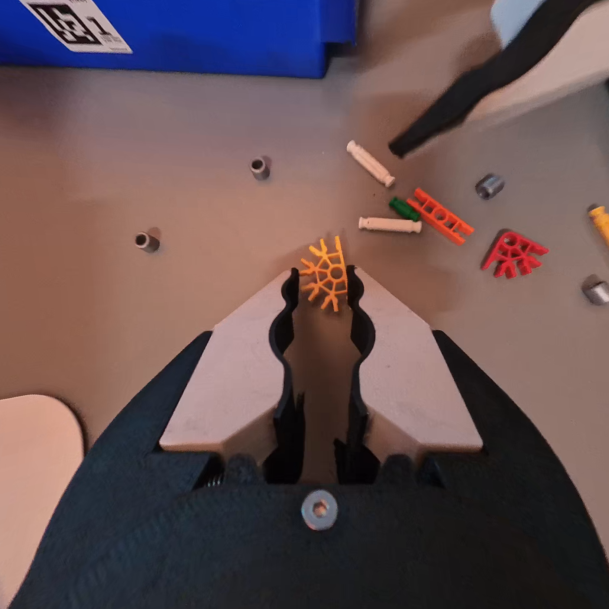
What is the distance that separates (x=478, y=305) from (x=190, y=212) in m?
0.168

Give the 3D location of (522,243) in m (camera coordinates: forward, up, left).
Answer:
(0.150, 0.032, -0.115)

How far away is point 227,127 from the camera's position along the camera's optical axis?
183mm

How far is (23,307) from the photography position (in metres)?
0.183

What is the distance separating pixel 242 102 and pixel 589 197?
0.204 metres

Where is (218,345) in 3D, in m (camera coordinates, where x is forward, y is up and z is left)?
(0.090, -0.012, 0.025)

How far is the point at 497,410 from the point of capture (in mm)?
67

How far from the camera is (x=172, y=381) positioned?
0.079 meters

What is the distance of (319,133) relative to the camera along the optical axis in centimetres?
17.5

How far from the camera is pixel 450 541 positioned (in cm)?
4.4

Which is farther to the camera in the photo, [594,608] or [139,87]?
[139,87]

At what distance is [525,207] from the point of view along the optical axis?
0.505 feet

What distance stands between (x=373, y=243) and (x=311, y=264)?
3.7 cm

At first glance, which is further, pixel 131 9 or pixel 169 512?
pixel 131 9

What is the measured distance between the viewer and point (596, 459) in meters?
0.134

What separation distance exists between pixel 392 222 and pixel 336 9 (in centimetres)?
9.9

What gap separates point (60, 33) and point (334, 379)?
24.3 cm

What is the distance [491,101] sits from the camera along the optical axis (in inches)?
3.01

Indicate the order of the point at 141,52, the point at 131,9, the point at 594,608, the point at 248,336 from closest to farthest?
the point at 594,608
the point at 248,336
the point at 131,9
the point at 141,52

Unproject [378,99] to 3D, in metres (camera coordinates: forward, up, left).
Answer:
(0.173, 0.121, -0.045)

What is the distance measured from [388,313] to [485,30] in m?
0.198

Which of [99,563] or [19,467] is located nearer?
[99,563]

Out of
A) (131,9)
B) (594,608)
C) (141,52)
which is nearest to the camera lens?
(594,608)
